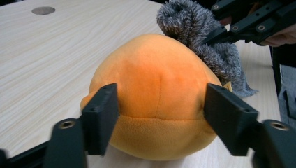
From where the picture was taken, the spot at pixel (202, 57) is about 0.161 m away.
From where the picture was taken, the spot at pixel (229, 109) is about 0.075 m away.
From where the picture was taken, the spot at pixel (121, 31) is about 0.334 m away.
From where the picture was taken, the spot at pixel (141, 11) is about 0.416 m away.
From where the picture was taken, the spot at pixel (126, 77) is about 0.096 m away.
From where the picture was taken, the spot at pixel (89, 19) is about 0.356 m away.
